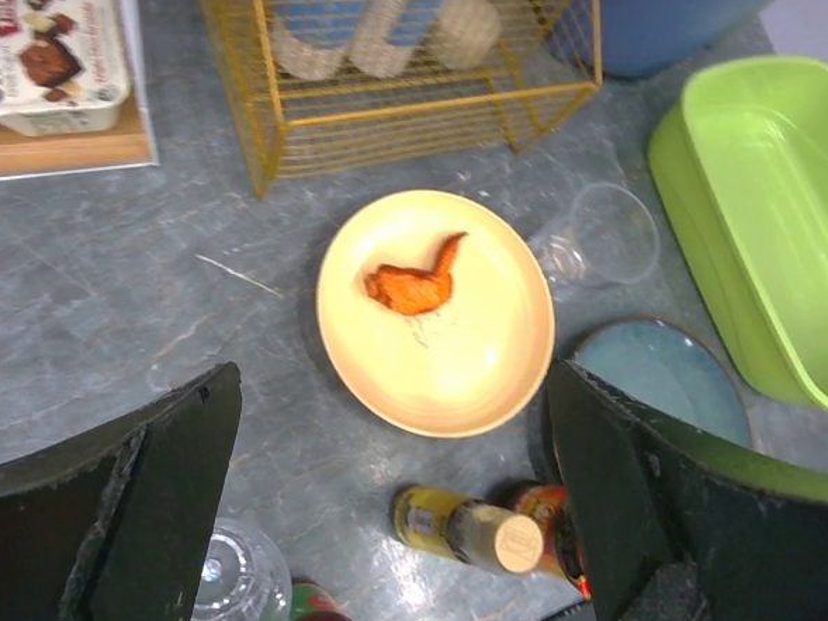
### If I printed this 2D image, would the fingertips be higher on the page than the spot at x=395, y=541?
Yes.

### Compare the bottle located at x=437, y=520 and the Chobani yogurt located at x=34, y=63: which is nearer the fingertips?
It would be the bottle.

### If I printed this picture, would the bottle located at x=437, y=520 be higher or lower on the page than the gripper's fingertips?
The bottle located at x=437, y=520 is lower in the picture.

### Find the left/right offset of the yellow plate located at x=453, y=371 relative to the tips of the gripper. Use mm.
For the yellow plate located at x=453, y=371: 46 mm right.

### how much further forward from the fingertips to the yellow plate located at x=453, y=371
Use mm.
That'd be 165 mm.

